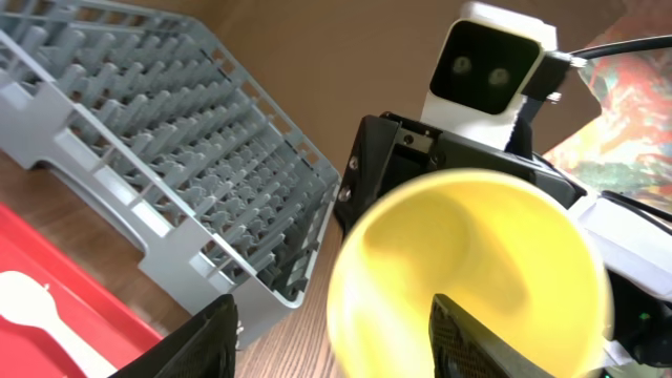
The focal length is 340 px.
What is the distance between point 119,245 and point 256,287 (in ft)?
0.549

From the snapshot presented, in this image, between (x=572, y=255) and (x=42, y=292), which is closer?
(x=572, y=255)

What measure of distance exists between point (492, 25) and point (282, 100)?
0.773 m

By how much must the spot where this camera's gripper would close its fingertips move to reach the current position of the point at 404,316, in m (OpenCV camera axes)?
(0.028, 0.016, 0.038)

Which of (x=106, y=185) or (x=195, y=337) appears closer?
(x=195, y=337)

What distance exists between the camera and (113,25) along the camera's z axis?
1.744 ft

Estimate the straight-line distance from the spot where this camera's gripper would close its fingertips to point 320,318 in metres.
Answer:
0.532

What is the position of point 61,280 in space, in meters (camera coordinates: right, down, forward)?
(-0.260, 0.086, 0.318)

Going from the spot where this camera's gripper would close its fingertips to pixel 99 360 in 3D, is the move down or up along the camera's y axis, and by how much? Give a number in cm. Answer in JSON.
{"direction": "down", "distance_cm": 11.7}

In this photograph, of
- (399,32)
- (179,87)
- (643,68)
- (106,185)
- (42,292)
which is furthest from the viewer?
(643,68)

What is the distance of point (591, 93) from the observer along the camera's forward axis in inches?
31.46

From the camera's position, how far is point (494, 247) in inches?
4.89

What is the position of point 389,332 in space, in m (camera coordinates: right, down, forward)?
(0.020, 0.053, 0.128)

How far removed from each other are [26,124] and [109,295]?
7.67 inches

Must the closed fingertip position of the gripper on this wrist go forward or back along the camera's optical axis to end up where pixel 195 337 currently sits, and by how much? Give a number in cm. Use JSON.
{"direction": "back", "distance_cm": 2.7}

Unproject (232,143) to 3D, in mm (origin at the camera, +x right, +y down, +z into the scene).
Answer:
(-182, -81, 594)

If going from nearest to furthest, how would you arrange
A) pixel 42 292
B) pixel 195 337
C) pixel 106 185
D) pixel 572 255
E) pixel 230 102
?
1. pixel 195 337
2. pixel 572 255
3. pixel 42 292
4. pixel 106 185
5. pixel 230 102

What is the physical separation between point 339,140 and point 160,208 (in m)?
0.586

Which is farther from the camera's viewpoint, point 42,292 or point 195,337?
point 42,292

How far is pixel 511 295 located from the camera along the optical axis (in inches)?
4.78

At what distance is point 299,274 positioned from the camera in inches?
18.76

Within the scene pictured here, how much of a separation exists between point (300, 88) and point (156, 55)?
0.366 meters

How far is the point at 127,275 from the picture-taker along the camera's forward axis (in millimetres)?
376

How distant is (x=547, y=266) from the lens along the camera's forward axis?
0.108 m

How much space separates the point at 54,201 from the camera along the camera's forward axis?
36.3 cm

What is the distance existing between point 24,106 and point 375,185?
1.275ft

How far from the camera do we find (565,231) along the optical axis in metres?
0.096
